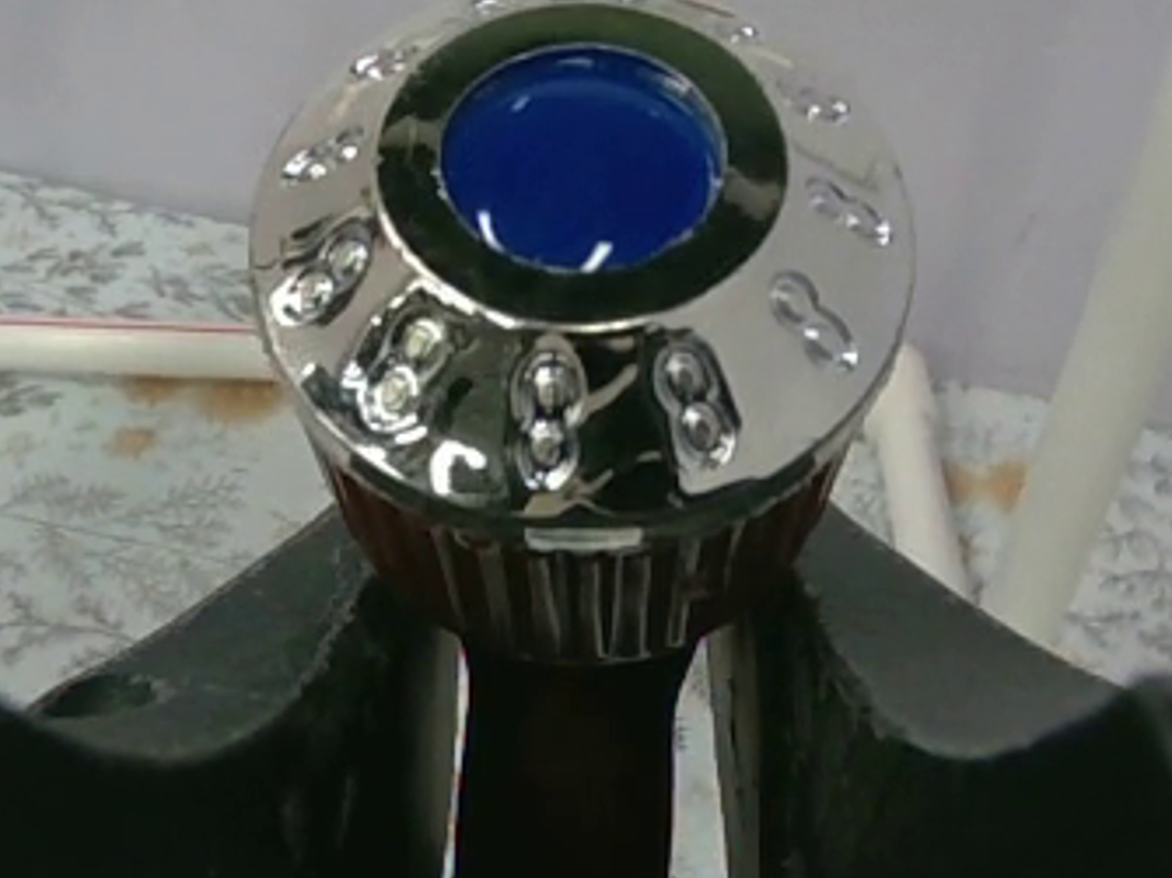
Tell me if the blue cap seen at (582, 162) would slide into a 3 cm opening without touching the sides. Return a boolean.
True
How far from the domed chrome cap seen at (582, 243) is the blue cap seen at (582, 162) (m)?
0.006 m
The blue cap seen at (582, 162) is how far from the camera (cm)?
8.5 cm
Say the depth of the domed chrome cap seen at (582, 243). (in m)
0.081 m
